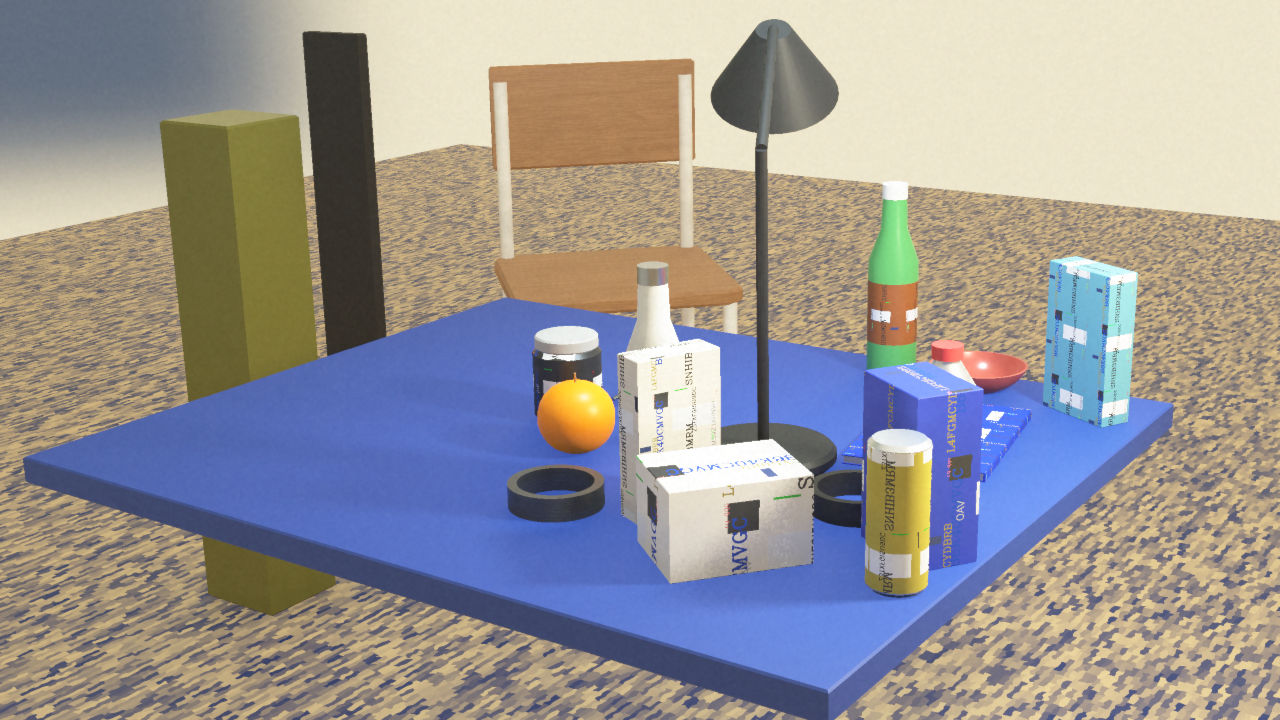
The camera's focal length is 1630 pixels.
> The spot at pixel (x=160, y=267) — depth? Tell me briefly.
Roughly 5.43 m.
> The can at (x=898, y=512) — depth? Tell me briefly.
Roughly 1.34 m.
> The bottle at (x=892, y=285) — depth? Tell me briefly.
Roughly 1.93 m.
